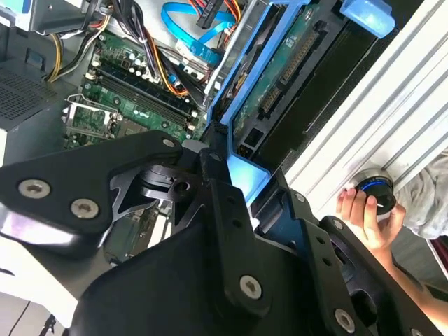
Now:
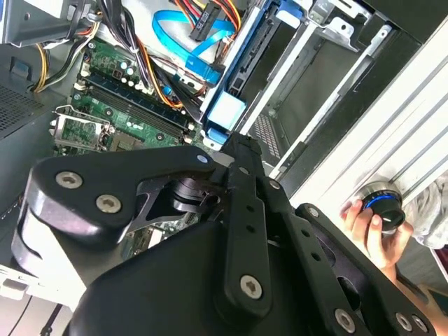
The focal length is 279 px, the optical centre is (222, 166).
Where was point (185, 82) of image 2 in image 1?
[189, 72]
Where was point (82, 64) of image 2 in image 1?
[93, 55]
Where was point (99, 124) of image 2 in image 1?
[108, 113]
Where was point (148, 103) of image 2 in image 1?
[154, 92]
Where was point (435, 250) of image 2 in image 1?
[430, 241]
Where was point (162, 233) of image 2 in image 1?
[166, 218]
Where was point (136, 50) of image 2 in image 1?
[145, 40]
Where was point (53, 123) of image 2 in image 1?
[65, 110]
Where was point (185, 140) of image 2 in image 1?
[189, 127]
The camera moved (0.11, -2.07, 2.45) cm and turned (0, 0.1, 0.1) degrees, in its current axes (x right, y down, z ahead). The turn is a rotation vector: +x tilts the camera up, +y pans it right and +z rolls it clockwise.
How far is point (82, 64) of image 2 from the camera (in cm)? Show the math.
Match in image 1: (93, 55)
Lens distortion: small
With the camera's turn undone = (93, 55) rotated by (0, -0.1, -0.1) degrees = (92, 55)
Parallax in x = 92 - 82 = 10 px
Pixels from centre = 92 - 222 = -130 px
Depth = (focal length · move right - pixels from centre · move ahead) / parallax = (279 · 0.11 - (-130) · 2.45) / 10 = (30.69 - (-318.5)) / 10 = 349.19 / 10 = 34.9 cm
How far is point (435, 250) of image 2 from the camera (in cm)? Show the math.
Match in image 1: (430, 241)
Lens distortion: small
With the camera's turn undone = (430, 241) rotated by (0, -0.1, -0.1) degrees = (429, 241)
Parallax in y = 241 - 250 = -9 px, too small to triangulate
Depth by eye ≈ 79.6 cm
